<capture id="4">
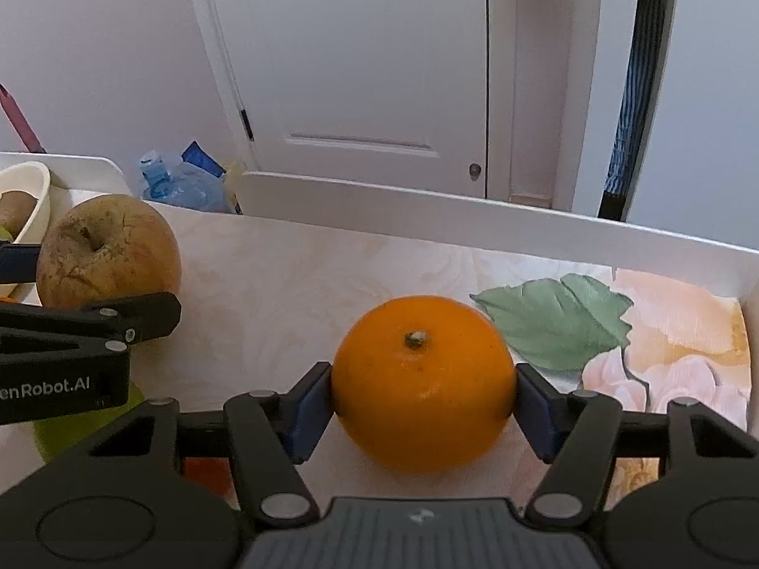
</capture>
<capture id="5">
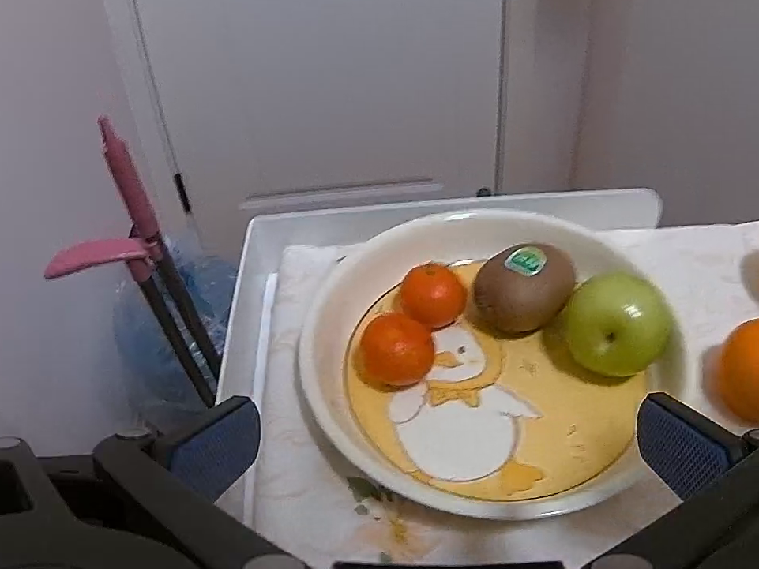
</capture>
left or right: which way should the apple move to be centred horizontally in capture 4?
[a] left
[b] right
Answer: b
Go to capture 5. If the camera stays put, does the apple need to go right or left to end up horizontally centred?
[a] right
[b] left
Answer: b
